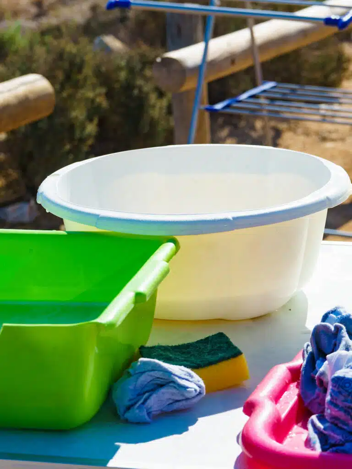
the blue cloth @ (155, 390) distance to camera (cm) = 119.4
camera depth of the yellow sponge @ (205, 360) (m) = 1.254
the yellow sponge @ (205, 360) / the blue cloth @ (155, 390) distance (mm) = 85
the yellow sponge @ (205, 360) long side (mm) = 122
